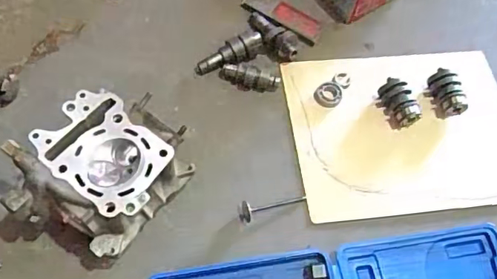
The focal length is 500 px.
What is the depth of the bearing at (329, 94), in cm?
65.1
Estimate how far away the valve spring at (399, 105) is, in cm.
63.6
